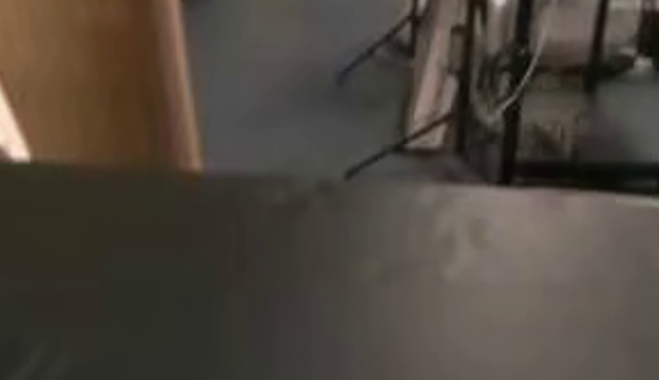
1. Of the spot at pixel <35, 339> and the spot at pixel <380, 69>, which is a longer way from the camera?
the spot at pixel <380, 69>
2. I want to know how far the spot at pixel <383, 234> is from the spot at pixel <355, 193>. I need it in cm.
about 6.1 cm
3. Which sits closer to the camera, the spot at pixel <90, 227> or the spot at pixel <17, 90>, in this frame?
the spot at pixel <90, 227>
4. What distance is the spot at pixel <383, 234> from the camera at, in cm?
about 49.7 cm
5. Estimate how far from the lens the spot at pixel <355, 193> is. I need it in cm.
about 54.9 cm
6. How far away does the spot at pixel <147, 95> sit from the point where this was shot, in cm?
about 206.3 cm
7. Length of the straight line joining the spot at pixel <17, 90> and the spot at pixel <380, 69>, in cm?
about 202.5 cm
